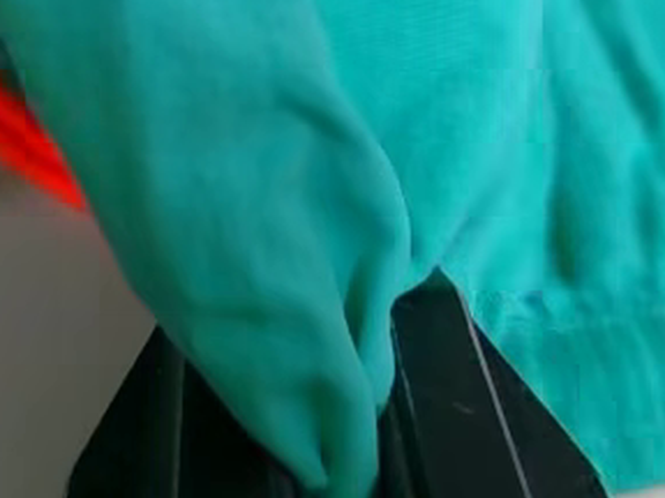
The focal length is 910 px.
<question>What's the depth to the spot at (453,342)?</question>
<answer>0.068 metres.</answer>
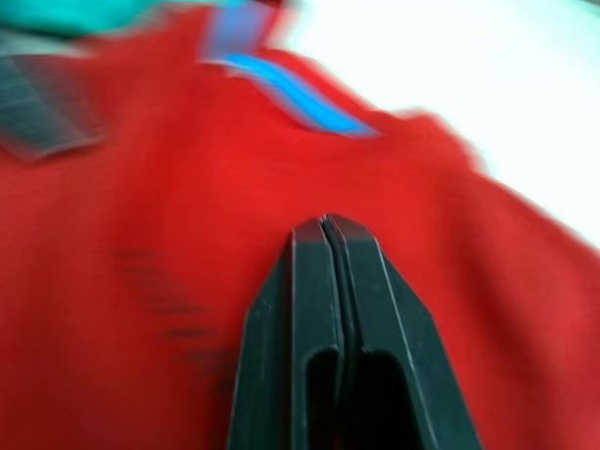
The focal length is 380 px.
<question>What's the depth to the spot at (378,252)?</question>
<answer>0.071 metres.</answer>
